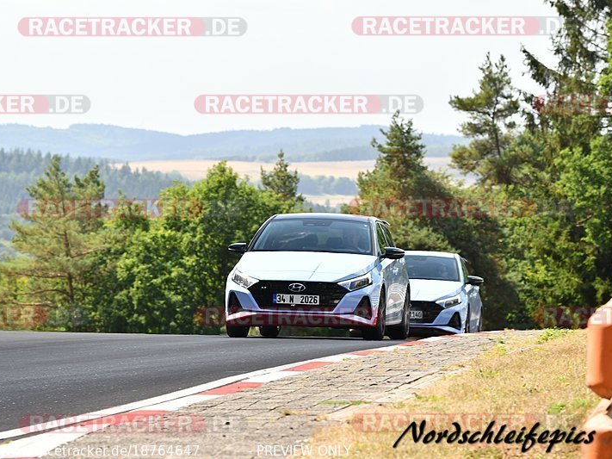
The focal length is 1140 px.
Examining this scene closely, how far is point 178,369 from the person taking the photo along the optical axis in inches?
436

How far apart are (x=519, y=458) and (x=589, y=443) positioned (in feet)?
2.89

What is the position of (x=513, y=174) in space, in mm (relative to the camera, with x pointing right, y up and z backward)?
(14211, 3774, -78402)

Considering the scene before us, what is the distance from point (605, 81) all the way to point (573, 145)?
456 centimetres

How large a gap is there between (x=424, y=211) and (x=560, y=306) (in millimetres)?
17594

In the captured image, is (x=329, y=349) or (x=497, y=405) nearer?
(x=497, y=405)

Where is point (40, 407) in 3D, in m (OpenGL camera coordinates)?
(-1.92, -1.28, -8.25)

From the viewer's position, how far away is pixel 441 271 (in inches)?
904

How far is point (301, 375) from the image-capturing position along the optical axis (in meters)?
9.62

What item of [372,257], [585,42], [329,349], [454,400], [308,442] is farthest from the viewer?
[585,42]

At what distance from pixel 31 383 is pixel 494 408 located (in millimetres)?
4636

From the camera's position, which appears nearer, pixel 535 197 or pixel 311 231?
pixel 311 231

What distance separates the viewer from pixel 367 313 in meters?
15.6

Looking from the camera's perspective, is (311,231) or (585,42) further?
(585,42)

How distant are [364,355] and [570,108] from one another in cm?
4263

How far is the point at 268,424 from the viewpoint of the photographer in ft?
22.0

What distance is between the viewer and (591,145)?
50336 millimetres

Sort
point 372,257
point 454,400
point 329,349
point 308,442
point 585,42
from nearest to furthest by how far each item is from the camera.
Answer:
point 308,442
point 454,400
point 329,349
point 372,257
point 585,42

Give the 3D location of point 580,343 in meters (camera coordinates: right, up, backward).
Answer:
(2.72, -1.13, -11.33)

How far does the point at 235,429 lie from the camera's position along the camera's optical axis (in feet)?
21.6

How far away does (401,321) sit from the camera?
57.7 feet

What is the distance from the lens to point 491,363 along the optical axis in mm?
9675

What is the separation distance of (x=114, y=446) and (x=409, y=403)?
2068mm
